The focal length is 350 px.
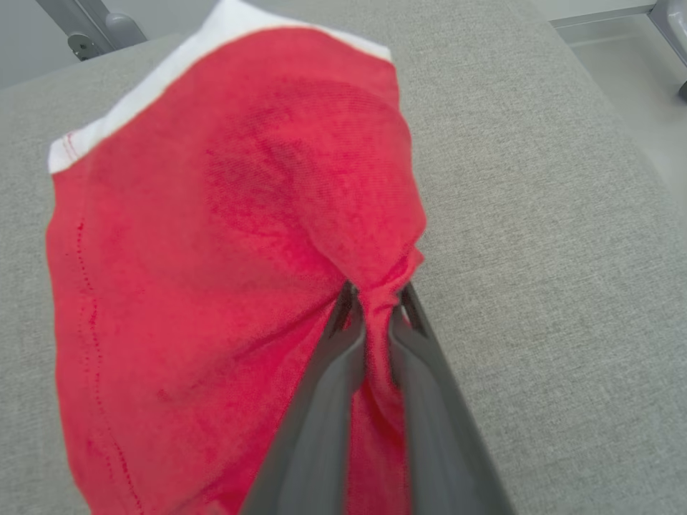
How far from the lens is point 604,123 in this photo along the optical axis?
211 mm

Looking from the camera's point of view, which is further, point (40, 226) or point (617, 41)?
point (617, 41)

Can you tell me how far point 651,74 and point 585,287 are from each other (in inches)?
25.62

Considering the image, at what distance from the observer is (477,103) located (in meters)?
0.224

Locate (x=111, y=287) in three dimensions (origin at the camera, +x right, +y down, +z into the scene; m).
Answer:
(-0.103, 0.013, 0.159)

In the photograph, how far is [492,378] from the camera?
16.6 cm

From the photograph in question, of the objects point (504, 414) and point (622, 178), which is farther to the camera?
point (622, 178)

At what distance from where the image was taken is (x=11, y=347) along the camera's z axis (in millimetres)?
189

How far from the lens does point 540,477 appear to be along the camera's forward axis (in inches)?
5.88

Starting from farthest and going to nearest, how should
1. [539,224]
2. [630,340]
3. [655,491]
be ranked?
[539,224], [630,340], [655,491]

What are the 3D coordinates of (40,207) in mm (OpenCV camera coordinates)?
(-187, -31, 221)

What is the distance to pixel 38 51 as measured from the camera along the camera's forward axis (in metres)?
0.453

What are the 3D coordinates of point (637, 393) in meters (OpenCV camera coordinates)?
(0.139, 0.065, 0.156)

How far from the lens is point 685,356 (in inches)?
6.24

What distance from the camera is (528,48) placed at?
0.239 meters

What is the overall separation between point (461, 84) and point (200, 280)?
0.203 metres

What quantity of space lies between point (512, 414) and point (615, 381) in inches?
2.10

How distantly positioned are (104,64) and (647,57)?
0.814m

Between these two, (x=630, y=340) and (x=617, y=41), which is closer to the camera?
(x=630, y=340)

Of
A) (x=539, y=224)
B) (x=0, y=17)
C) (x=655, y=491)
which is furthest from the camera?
(x=0, y=17)

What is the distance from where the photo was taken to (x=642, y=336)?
165mm

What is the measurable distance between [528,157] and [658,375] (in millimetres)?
133

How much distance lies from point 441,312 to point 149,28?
555 millimetres
